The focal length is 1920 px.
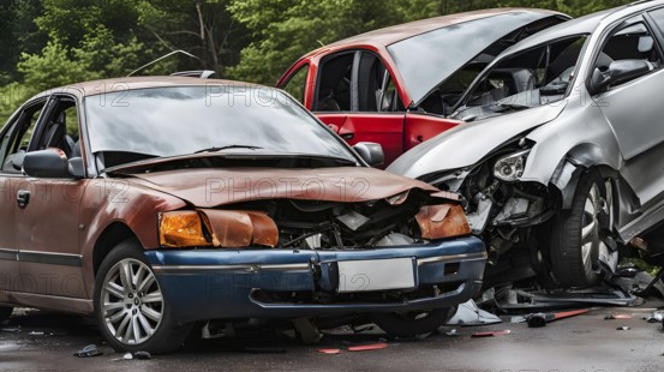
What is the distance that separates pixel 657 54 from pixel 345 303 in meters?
5.62

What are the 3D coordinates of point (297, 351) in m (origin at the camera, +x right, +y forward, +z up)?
(-0.19, 10.60, -0.91)

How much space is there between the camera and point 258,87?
43.1 ft

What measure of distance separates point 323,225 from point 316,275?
1.65 ft

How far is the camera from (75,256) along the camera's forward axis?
443 inches

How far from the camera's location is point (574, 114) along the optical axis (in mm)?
13414

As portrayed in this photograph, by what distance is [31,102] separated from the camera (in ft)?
44.9

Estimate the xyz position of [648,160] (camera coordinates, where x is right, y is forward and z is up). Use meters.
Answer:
(2.31, 14.03, 0.19)

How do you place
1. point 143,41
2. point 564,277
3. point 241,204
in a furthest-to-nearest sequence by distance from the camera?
point 143,41 → point 564,277 → point 241,204

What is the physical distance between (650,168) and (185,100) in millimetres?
3725

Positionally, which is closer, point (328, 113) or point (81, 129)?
point (81, 129)

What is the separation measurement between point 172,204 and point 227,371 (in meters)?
1.00

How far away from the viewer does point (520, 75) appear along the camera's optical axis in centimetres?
1567

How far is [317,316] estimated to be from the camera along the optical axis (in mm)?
10452

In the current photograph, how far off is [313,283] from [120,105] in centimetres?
258

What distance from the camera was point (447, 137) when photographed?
45.0 ft

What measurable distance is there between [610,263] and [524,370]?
13.9ft

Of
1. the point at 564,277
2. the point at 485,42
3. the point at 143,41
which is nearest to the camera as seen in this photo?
the point at 564,277

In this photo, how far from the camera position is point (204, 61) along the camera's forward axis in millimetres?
68055

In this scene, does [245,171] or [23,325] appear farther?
[23,325]

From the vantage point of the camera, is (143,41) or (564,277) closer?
(564,277)

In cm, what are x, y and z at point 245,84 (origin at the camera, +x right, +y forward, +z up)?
(-59, 1316, 69)

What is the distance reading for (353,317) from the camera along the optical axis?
458 inches
